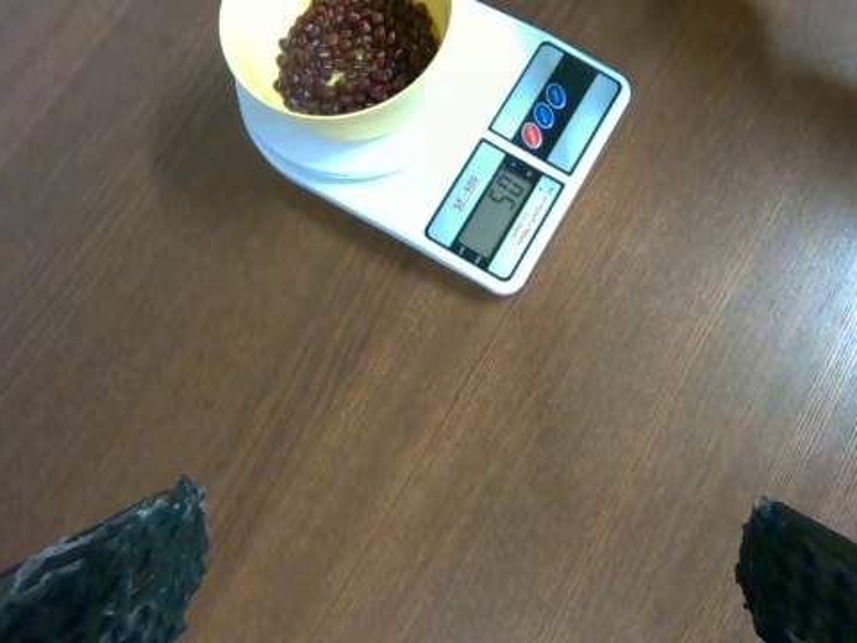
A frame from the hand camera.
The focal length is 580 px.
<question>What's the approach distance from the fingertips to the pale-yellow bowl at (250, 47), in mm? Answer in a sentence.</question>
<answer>Ignoring sideways offset, the pale-yellow bowl at (250, 47) is ahead of the fingertips along the approach axis by 269 mm.</answer>
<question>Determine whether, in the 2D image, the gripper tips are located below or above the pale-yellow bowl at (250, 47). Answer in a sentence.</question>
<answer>The gripper tips appear below the pale-yellow bowl at (250, 47) in the 2D image.</answer>
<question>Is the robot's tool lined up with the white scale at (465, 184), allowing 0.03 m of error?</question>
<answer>yes</answer>
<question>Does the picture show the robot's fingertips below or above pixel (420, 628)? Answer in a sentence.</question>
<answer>The robot's fingertips appear above pixel (420, 628) in the picture.</answer>
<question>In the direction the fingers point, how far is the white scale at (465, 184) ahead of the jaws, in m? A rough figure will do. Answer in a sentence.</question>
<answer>Moving straight along its axis, the tool tip reaches the level of the white scale at (465, 184) after 0.26 m.</answer>
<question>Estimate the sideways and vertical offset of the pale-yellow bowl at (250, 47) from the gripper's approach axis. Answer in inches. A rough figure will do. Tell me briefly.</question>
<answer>It's 5 in left and 3 in up.</answer>
